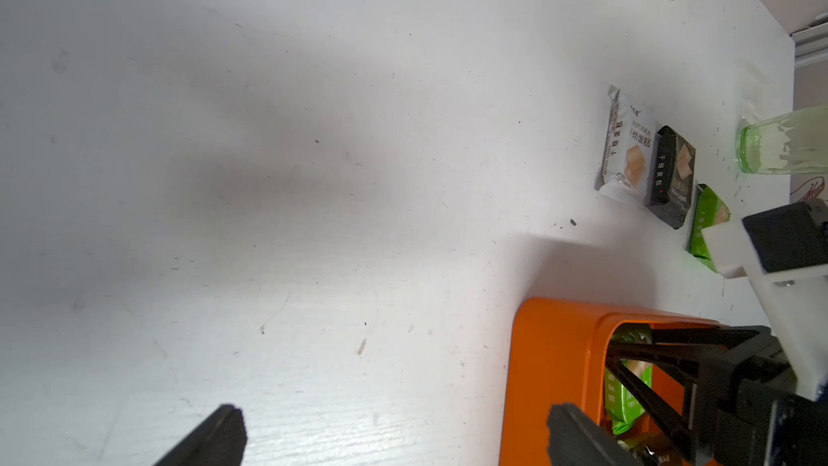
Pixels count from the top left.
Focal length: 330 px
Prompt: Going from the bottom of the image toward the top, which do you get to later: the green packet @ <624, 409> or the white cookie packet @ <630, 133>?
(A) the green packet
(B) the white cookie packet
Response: B

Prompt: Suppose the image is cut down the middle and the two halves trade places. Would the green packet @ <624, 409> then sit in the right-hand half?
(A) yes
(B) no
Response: B

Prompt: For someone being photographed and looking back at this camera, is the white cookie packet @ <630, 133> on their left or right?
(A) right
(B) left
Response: B

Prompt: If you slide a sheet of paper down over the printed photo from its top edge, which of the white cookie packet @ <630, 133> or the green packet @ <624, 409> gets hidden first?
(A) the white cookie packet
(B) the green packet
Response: A

